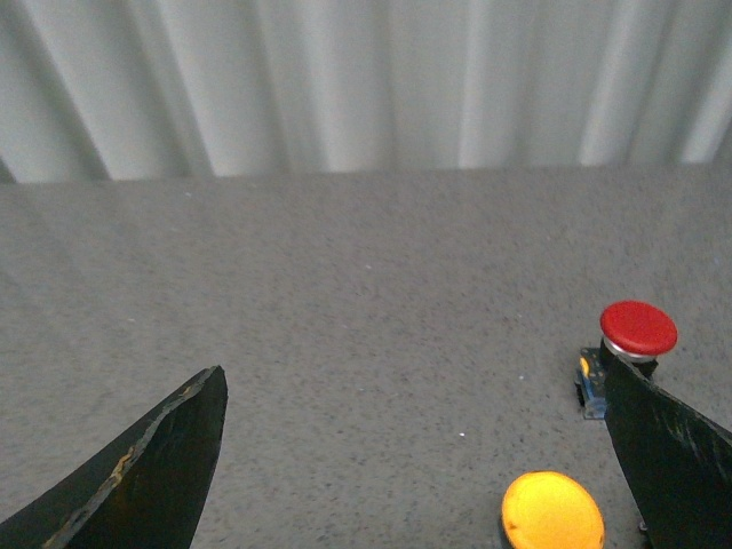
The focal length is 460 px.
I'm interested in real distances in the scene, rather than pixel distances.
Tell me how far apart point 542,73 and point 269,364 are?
42.3 cm

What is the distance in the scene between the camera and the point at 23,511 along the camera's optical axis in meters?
0.061

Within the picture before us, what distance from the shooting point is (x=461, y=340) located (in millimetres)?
356

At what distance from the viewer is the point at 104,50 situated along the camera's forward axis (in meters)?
0.524

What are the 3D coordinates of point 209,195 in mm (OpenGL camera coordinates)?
(-199, 110, -582)

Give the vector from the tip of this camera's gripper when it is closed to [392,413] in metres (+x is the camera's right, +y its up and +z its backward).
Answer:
(0.010, -0.069, -0.209)

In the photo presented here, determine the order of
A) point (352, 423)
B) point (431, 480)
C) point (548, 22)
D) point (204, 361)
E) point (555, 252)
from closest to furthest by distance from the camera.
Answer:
point (431, 480)
point (352, 423)
point (204, 361)
point (555, 252)
point (548, 22)

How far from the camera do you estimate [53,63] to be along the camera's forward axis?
0.516 meters

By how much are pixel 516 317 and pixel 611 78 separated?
11.92 inches

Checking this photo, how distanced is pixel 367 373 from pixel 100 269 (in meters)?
0.322

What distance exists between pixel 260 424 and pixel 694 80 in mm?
563

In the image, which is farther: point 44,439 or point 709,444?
point 44,439

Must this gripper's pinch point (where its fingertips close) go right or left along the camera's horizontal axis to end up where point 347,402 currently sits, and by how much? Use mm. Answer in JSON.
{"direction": "left", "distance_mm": 22}

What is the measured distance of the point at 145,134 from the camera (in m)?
0.593

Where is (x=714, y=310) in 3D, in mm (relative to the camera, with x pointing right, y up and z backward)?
(275, -23, -356)

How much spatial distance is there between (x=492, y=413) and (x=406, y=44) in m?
0.403

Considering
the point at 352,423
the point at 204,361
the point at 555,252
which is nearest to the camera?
the point at 352,423

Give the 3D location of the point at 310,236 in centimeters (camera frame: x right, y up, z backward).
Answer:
(-5.9, 4.8, -48.8)

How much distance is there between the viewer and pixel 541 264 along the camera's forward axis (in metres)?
0.417

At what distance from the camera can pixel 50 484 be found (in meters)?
0.292

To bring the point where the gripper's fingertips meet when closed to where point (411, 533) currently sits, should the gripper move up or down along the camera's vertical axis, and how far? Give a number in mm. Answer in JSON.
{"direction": "down", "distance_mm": 118}

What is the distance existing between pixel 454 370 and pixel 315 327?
120 mm

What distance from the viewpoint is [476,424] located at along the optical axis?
0.298 metres

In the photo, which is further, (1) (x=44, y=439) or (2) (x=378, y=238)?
(2) (x=378, y=238)

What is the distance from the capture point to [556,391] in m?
0.312

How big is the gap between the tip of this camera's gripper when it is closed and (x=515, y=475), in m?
0.209

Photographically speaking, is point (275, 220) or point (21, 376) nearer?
point (21, 376)
